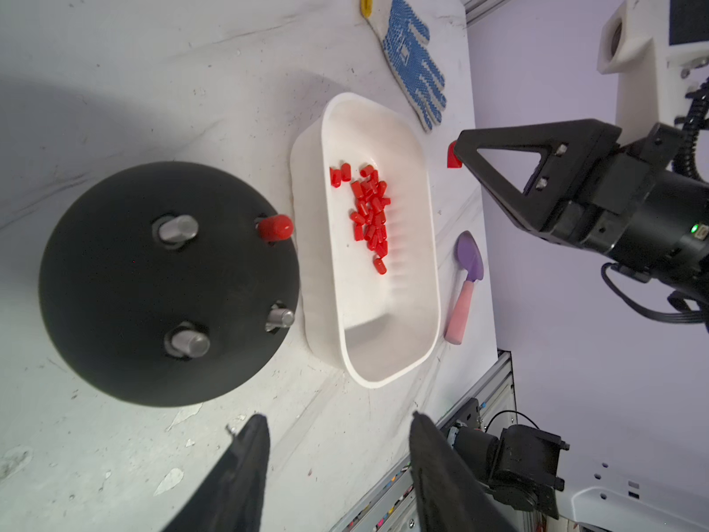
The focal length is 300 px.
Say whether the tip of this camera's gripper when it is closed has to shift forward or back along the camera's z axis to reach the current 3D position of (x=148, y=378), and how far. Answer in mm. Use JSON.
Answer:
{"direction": "forward", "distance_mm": 19}

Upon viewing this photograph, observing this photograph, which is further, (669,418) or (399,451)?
(669,418)

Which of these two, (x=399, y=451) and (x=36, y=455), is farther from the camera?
(x=399, y=451)

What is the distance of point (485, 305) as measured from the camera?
631mm

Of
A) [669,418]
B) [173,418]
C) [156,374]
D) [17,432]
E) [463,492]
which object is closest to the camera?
[463,492]

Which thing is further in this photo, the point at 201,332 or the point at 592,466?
the point at 592,466

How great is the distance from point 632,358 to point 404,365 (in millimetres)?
542

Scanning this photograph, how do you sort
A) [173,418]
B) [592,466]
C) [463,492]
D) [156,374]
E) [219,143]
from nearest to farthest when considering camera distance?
[463,492] < [156,374] < [173,418] < [219,143] < [592,466]

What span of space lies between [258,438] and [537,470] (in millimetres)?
416

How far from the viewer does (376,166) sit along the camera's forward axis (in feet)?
1.24

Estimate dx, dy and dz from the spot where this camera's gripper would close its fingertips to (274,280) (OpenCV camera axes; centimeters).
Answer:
(-3.5, -4.3, 4.4)

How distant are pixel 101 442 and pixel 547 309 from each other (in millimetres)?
739

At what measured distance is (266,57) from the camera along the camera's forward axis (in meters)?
0.28

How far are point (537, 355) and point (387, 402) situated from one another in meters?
0.47

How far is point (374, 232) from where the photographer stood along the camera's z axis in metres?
0.36

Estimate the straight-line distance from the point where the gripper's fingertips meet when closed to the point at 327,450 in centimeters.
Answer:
24.6

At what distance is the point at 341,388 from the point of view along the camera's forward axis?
32.4 cm

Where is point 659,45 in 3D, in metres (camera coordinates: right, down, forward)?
(0.173, -0.117, 0.174)

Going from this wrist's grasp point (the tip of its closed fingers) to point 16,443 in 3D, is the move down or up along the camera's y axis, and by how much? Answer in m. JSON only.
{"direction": "down", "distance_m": 0.039}

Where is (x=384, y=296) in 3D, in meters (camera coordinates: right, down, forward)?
(0.037, 0.036, 0.382)

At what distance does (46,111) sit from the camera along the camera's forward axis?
6.54 inches

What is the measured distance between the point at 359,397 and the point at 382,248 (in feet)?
0.54

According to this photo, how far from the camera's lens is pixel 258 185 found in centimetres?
26.3

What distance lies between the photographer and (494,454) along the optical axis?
41.1 centimetres

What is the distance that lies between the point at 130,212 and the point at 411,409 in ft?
1.32

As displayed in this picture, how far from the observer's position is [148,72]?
0.670 feet

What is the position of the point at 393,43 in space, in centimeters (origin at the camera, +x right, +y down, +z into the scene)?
(5.5, -29.3, 41.9)
